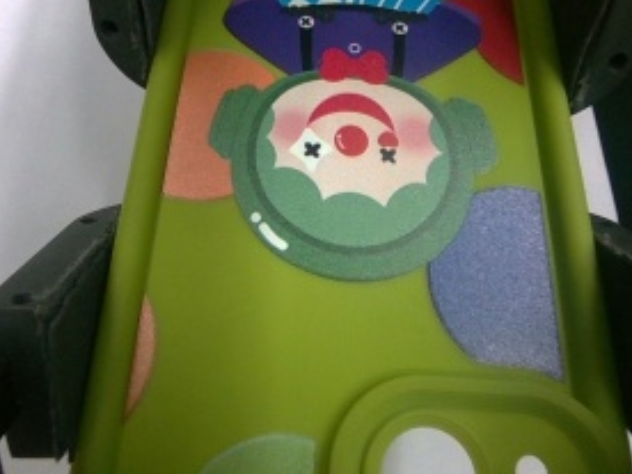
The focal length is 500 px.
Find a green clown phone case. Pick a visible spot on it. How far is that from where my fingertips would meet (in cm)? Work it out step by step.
Where the fingertips would meet: at (335, 232), depth ≈ 11.4 cm
Green clown phone case: at (351, 330), depth ≈ 6.8 cm
Ahead = object depth − fingertip depth = 6.8 − 11.4 = -4.6 cm
Right of the fingertips ≈ -0.2 cm
Down from the fingertips ≈ 1.0 cm
Straight-line distance = √(ahead² + right² + down²) = √((-4.6)² + (-0.2)² + 1.0²) = 4.7 cm
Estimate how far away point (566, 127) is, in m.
0.08
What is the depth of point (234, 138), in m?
0.08
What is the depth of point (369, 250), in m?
0.07
